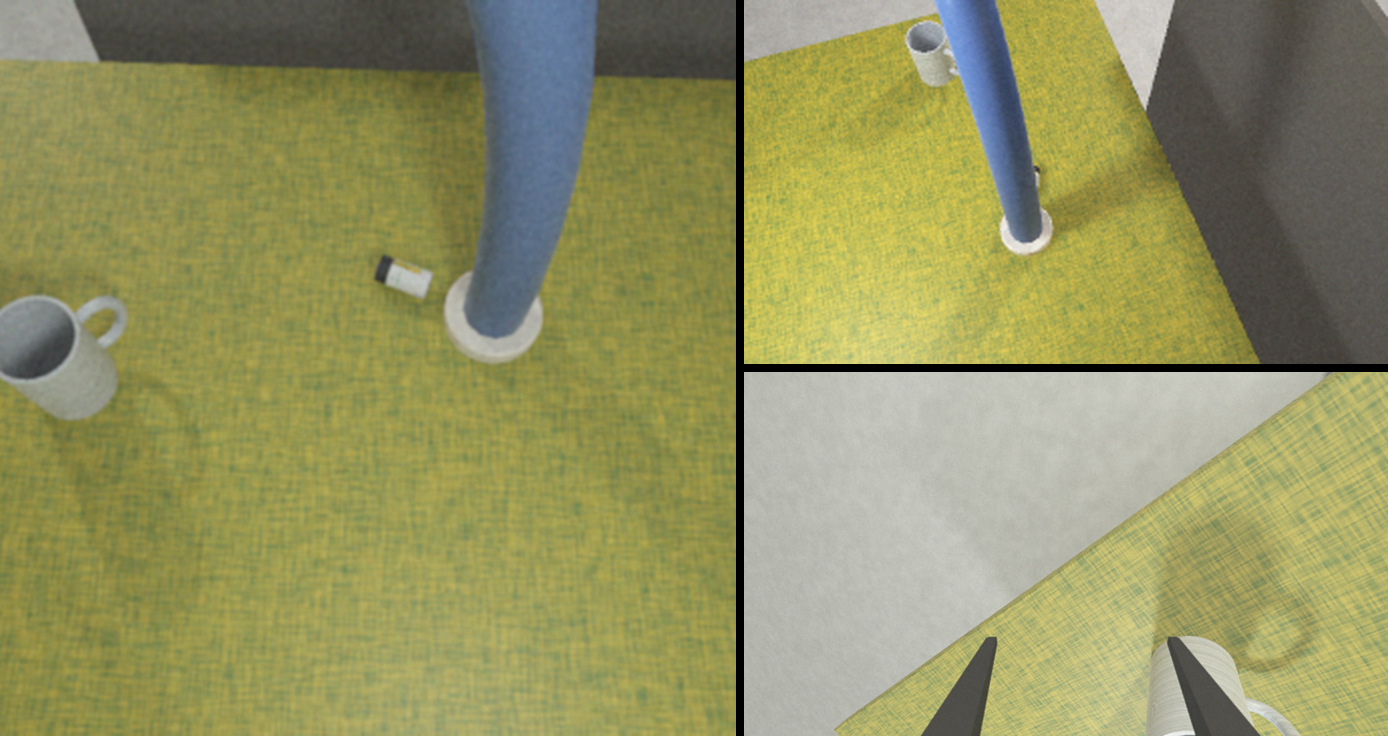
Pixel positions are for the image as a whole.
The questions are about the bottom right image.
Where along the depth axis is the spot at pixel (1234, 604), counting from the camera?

0.254 meters.

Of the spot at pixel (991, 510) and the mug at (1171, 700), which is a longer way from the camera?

The spot at pixel (991, 510).

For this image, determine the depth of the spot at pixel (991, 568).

1.405 meters.

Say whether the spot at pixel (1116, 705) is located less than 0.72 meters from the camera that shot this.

Yep.

